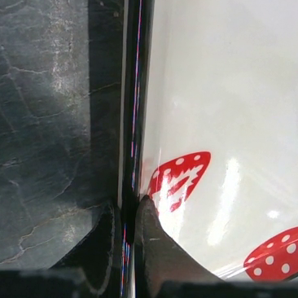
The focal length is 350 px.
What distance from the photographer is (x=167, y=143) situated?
145 mm

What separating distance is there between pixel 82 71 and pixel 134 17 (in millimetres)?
24

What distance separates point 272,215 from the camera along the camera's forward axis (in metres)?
0.22

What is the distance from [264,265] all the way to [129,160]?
15.9 cm

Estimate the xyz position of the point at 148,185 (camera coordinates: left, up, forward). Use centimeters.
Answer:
(0.0, -1.6, 15.1)

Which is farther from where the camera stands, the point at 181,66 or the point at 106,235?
the point at 181,66

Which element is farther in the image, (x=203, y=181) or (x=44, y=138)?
(x=203, y=181)

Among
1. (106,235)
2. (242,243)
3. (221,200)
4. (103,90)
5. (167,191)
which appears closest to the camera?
(106,235)

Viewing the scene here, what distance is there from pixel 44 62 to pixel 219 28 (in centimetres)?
6.5

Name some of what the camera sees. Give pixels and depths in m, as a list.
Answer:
- strawberry-print tray [255,64]: 0.149 m

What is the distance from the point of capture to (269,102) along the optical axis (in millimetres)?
166

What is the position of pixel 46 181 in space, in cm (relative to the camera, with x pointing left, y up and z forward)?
(3.8, -1.2, 12.8)

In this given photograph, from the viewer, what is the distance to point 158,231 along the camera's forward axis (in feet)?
0.35

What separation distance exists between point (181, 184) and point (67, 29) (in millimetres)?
85

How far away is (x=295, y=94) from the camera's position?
6.76 inches

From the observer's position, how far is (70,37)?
10.8 cm

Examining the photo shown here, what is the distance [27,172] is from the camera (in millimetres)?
122

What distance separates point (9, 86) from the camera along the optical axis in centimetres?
10.5
